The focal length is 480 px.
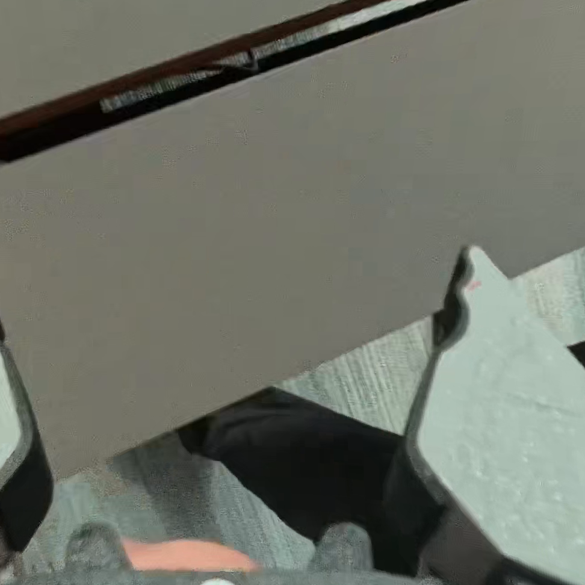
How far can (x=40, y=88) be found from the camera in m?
0.209

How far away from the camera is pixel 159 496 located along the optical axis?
997 millimetres

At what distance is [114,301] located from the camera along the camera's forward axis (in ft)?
0.776

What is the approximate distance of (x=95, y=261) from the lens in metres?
0.230

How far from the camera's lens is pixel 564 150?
0.310 metres

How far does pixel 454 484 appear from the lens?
0.071 m

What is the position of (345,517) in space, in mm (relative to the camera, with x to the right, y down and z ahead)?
(51, 241, 550)

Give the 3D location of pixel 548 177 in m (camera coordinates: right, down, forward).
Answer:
(0.147, -0.069, 0.310)

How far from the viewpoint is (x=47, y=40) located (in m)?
0.207

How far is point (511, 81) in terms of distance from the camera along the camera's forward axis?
0.956ft

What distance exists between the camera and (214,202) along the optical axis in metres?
0.246
